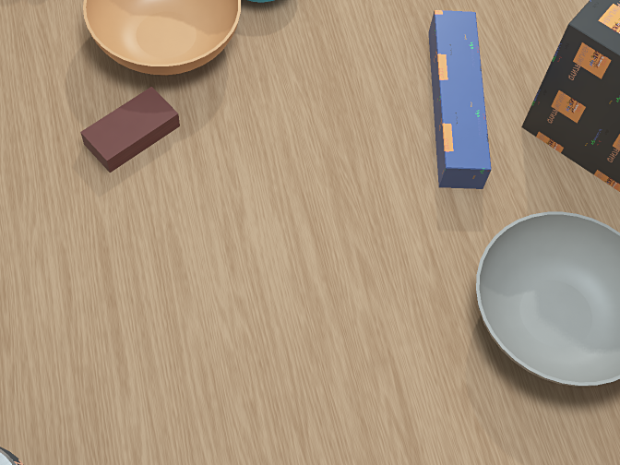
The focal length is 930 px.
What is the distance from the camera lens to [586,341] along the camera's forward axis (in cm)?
86.3

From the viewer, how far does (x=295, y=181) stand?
93.2cm

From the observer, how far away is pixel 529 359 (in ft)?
2.760

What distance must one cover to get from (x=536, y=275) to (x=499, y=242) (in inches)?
2.24

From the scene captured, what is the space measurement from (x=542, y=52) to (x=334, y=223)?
32.6cm

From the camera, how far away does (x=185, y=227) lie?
900 mm

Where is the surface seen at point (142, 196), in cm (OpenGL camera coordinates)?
(-16.5, 3.5, -91.3)

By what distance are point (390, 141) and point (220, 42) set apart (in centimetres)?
20.2

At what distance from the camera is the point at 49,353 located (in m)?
0.832

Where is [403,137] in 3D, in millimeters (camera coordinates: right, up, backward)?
(98, 100, -965)

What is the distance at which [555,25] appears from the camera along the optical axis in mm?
1049

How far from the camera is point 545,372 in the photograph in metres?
0.829

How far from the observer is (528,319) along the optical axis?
0.871m

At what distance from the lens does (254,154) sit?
94.4 cm

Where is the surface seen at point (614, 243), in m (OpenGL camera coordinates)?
(0.289, -0.010, -0.876)

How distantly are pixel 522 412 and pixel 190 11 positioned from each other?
0.552 meters

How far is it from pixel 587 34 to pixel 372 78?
0.248 metres
